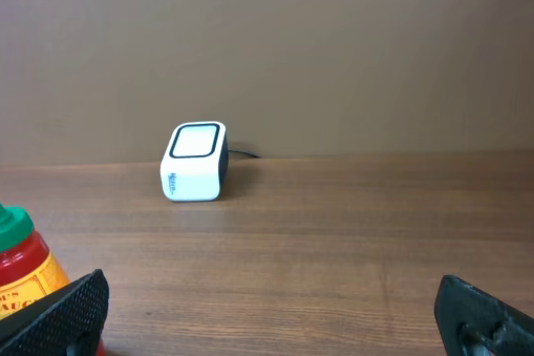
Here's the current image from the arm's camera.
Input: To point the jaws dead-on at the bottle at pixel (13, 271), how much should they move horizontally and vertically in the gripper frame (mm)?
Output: You'd move 157 mm to the left and 71 mm down.
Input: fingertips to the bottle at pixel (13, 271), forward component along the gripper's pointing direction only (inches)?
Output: Roughly 3.4 in.
